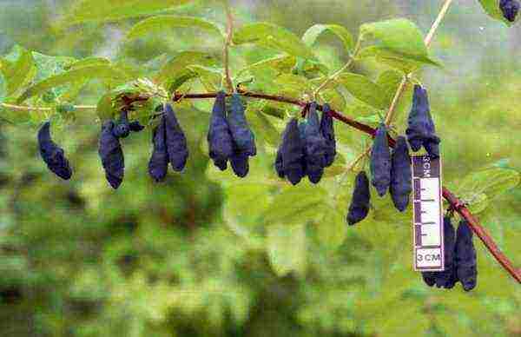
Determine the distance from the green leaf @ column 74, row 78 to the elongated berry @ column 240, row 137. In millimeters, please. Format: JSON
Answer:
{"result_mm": 77}
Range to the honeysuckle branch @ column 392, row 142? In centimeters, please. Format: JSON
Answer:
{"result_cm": 64.9}
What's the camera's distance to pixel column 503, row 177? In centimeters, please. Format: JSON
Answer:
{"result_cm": 69.3}
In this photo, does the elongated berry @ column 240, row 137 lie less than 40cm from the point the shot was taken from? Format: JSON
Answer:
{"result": false}
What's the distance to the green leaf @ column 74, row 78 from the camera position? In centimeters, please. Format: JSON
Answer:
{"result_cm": 58.5}
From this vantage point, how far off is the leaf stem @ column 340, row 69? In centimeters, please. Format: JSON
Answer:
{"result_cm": 60.9}
